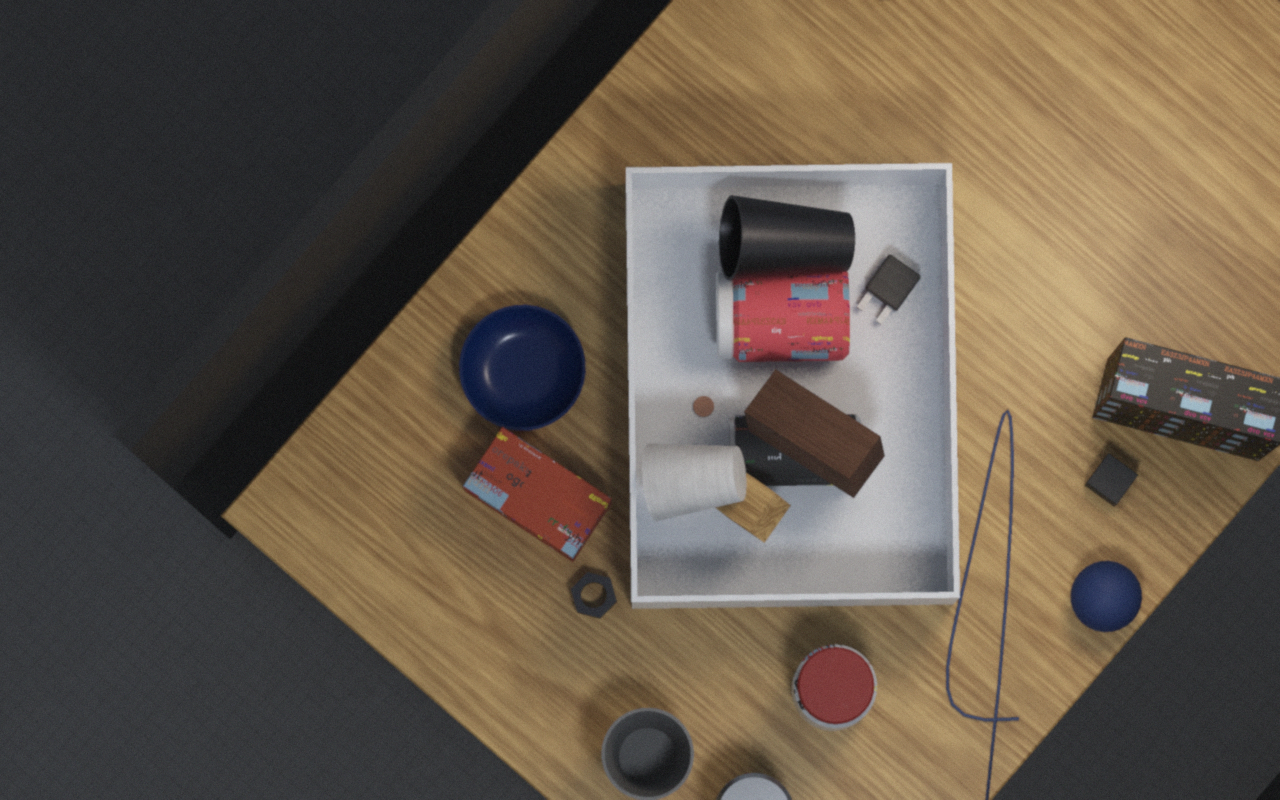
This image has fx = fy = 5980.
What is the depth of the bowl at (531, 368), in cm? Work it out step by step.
Physical span ≈ 11.8 cm
Edges: (459, 368), (585, 368)
Span in the image = 585 − 459 = 126 px
Distance = focal length × physical span ÷ span in the image = 5980 × 11.8 ÷ 126 = 560.0 cm
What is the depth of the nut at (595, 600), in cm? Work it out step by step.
Physical span ≈ 4.5 cm
Edges: (587, 572), (600, 618)
Span in the image = √((600 − 587)² + (618 − 572)²) = 48 px
Distance = focal length × physical span ÷ span in the image = 5980 × 4.5 ÷ 48 = 560.6 cm
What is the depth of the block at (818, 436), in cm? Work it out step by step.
Physical span ≈ 12.8 cm
Edges: (756, 396), (873, 471)
Span in the image = √((873 − 756)² + (471 − 396)²) = 139 px
Distance = focal length × physical span ÷ span in the image = 5980 × 12.8 ÷ 139 = 550.7 cm
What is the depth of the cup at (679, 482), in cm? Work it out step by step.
Physical span ≈ 9.3 cm
Edges: (643, 482), (745, 482)
Span in the image = 745 − 643 = 102 px
Distance = focal length × physical span ÷ span in the image = 5980 × 9.3 ÷ 102 = 545.2 cm
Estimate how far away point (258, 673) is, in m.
6.448
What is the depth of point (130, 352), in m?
6.479
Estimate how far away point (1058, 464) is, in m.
5.595
